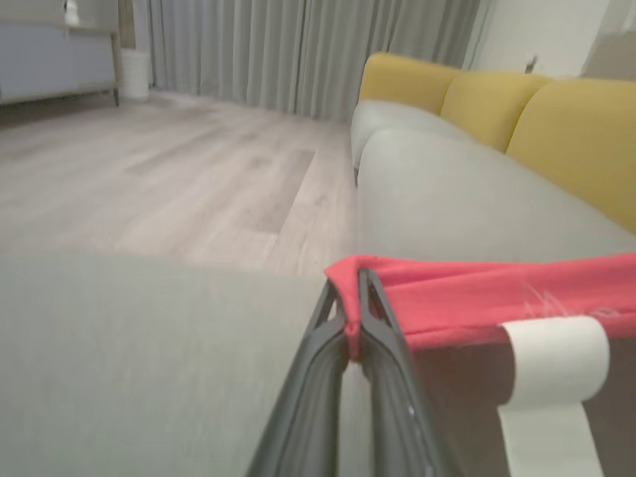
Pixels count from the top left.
distance camera to the surface at (247, 294) (cm): 27.0
spatial distance the surface at (283, 299) to the surface at (232, 346) (cm): 6.4
more distant of the surface at (232, 346) / the surface at (483, 21): surface at (483, 21)
the surface at (283, 299) compared to the surface at (73, 200), nearer: surface at (283, 299)
lens-to-surface at (144, 240) distance (cm): 99.1
the surface at (144, 240) ↔ the surface at (247, 294) distance (cm): 84.8
